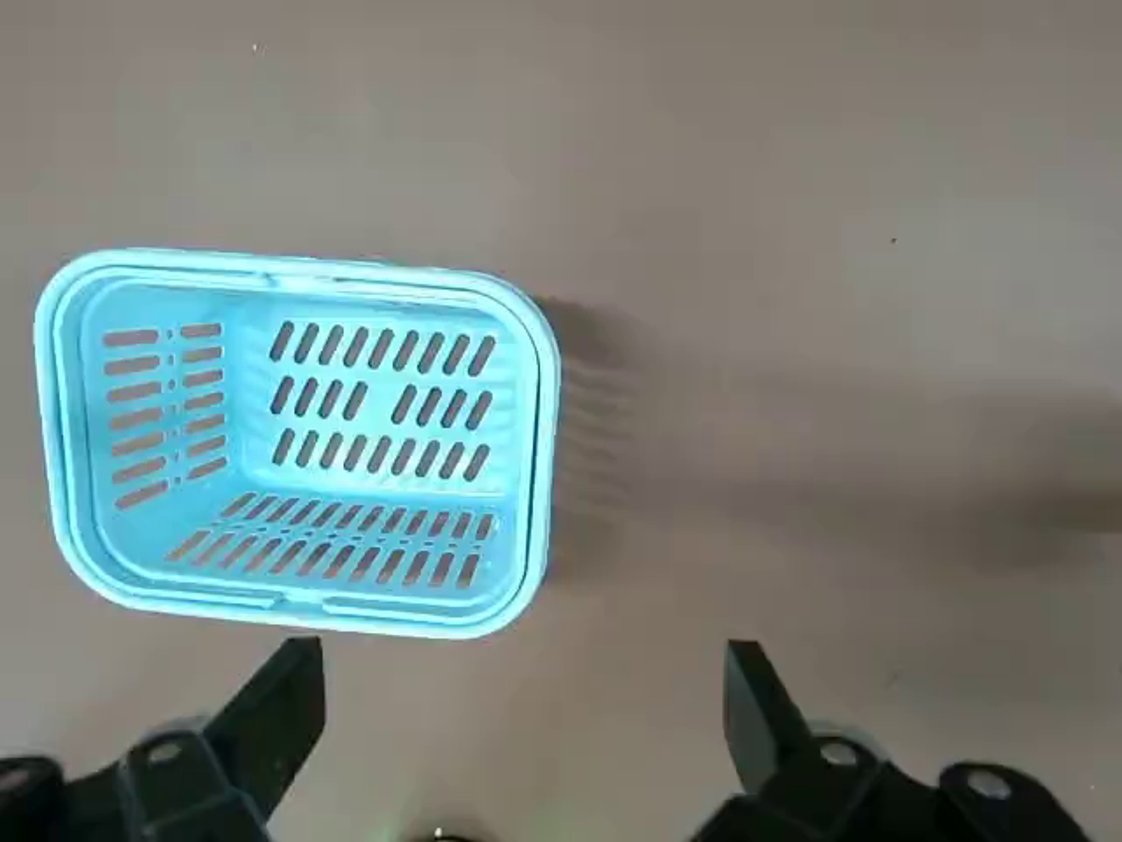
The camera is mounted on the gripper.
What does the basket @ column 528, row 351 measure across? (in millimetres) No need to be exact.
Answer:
324
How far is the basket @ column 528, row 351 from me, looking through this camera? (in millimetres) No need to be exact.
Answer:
404
